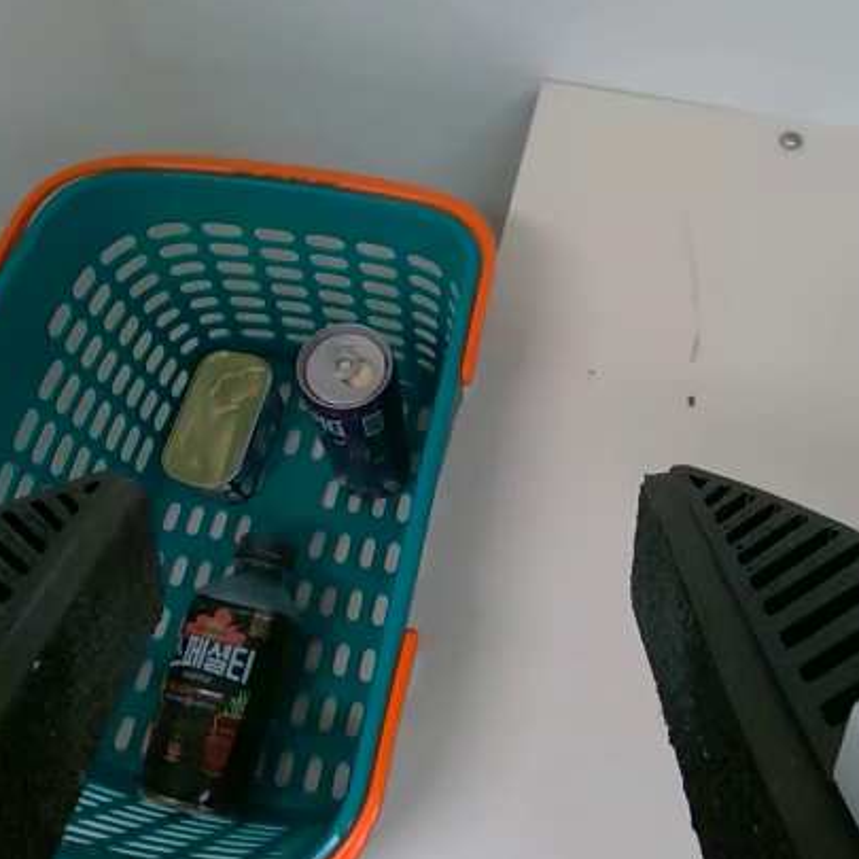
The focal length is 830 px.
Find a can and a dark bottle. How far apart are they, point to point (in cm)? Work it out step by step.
Can: at (346, 365), depth ~ 46.8 cm
Dark bottle: at (228, 669), depth ~ 48.0 cm
Gap across the image ~ 18.9 cm
Depth gap = 48.0 - 46.8 = 1.2 cm
Total distance = sqrt(gap across the image**2 + depth gap**2) = sqrt(18.9**2 + 1.2**2) = 18.9 cm
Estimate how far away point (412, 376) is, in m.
0.597
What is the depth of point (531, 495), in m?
0.446
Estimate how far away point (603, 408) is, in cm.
46.6
